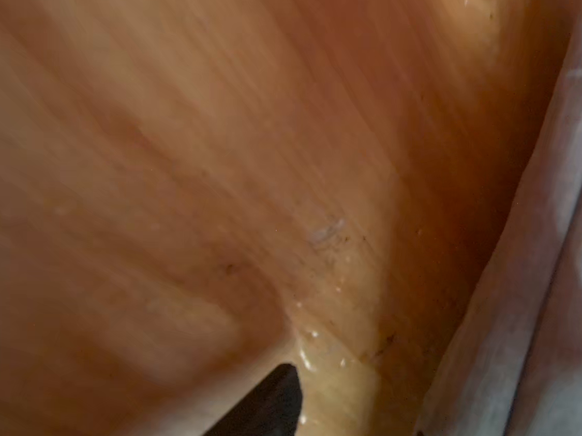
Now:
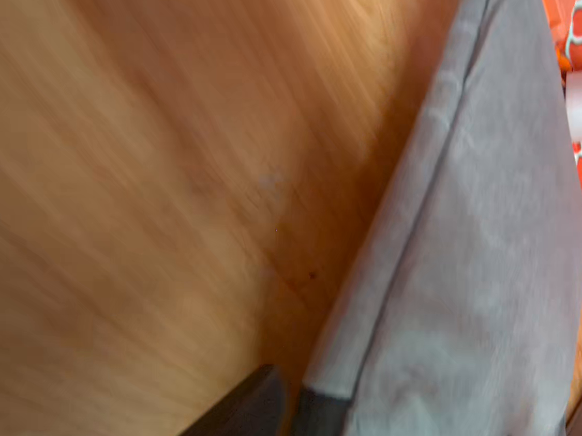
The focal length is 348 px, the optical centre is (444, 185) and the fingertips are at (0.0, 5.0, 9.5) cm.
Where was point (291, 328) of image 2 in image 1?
[367, 409]
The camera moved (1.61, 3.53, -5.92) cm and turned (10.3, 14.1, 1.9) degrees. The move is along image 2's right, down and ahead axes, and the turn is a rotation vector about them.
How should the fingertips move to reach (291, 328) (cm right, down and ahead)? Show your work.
Same point in image 1: (367, 409)
Lens distortion: small
Corrected for the turn = (367, 409) rotated by (-10.3, -14.1, -1.9) degrees = (259, 545)
Parallax in y = 545 - 328 = 217 px
Pixels from centre = 545 - 185 = 360 px
Depth = (focal length * move down - pixels from centre * move ahead) / parallax = (348 * 3.53 - 360 * (-5.92)) / 217 = (1228.44 - (-2131.2)) / 217 = 3359.64 / 217 = 15.5 cm
Right of the camera: about -6.9 cm
Down from the camera: about 6.0 cm
From the fingertips = (right, down, depth) - fingertips = (-6.9, 6.0, 15.5) - (0.0, 5.0, 9.5) = (-6.9, 1.0, 6.0) cm
Would the fingertips close on that exact spot? no
